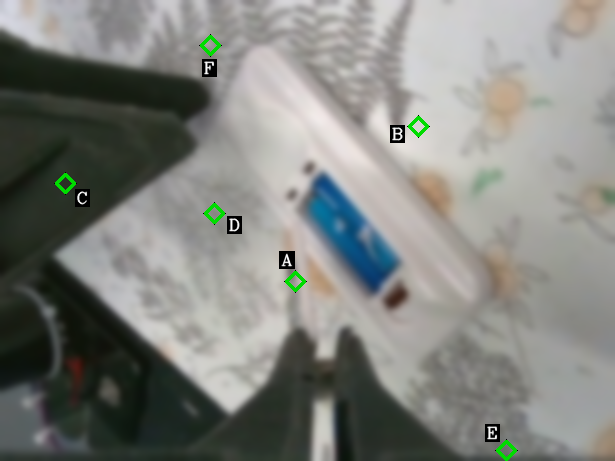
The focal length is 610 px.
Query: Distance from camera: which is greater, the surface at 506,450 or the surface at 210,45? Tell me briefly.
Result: Looks like the surface at 210,45.
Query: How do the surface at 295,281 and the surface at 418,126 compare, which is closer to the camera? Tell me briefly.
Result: The surface at 295,281, I think.
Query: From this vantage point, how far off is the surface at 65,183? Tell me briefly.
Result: 182 millimeters.
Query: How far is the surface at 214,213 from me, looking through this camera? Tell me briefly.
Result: 294 millimeters.
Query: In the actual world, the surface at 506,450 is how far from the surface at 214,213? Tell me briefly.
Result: Close to 168 millimeters.
